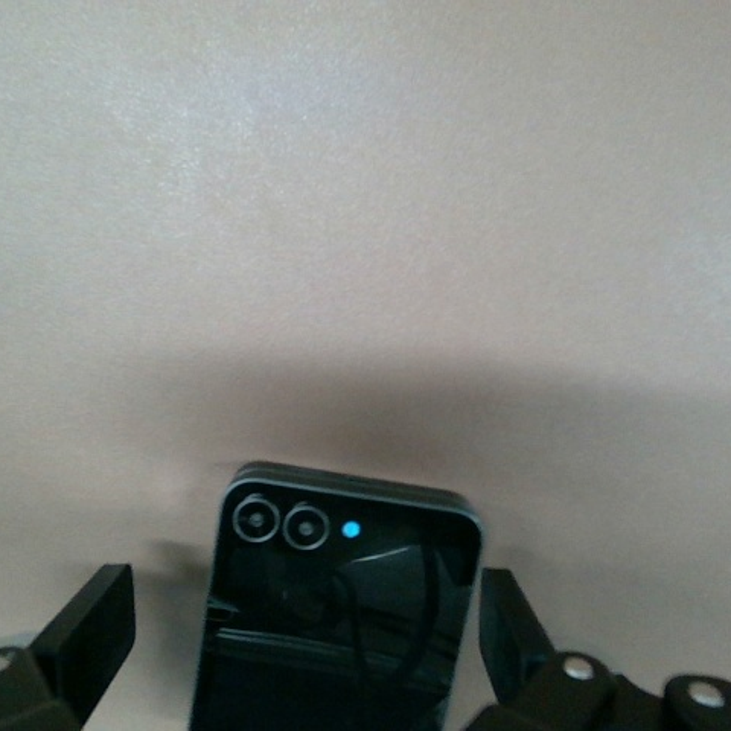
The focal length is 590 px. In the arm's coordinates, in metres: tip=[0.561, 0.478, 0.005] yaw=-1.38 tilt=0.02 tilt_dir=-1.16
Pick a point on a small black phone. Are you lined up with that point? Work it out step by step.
Small black phone: at (338, 608)
Where the gripper would land: (312, 582)
Gap right in the image ≈ 0.007 m
Gap up in the image ≈ -0.003 m
Image right, in the arm's axes = (cos(yaw), sin(yaw)) = (cos(-1.38), sin(-1.38)) = (0.190, -0.982)
Image up, in the arm's axes = (-sin(yaw), cos(yaw)) = (0.982, 0.190)
Move = gap right × image right + gap up × image up = 0.007 × (0.190, -0.982) + (-0.003) × (0.982, 0.190) = (-0.002, -0.007) m
Goal = tip + move = (0.561, 0.478) + (-0.002, -0.007) = (0.559, 0.471) m
Distance to move = √((-0.002)² + (-0.007)²) = 0.007 m
Lined up (within 0.02 m)? 0.007 < 0.02, so yes
